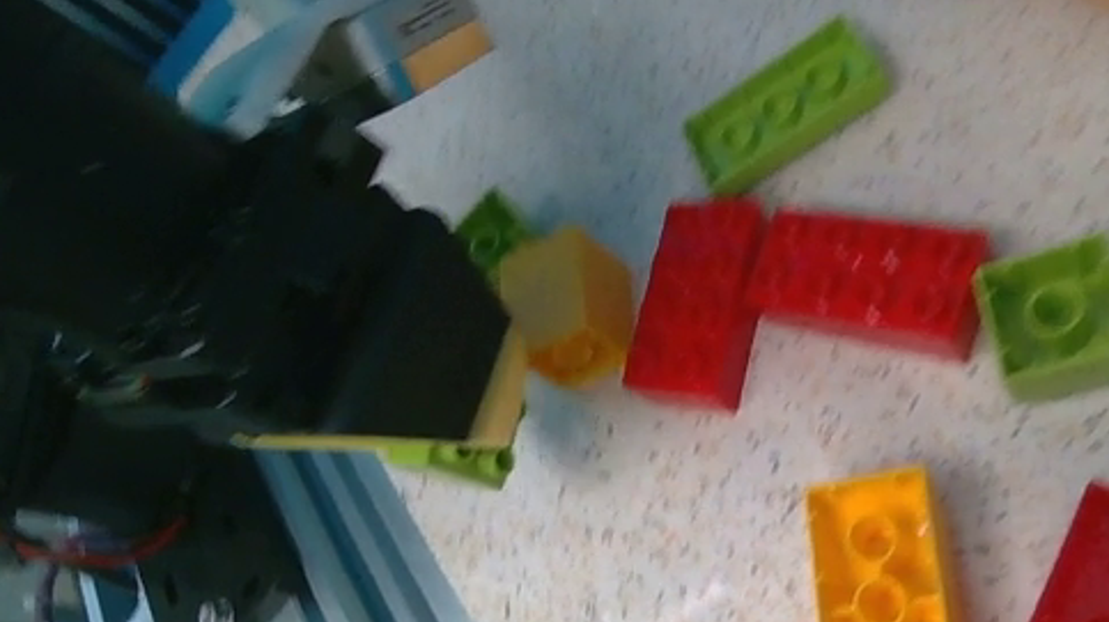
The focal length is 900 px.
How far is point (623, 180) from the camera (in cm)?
32.8
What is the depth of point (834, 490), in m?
0.23
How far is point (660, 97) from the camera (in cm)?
33.2
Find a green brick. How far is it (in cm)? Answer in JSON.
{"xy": [830, 81], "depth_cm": 28.4}
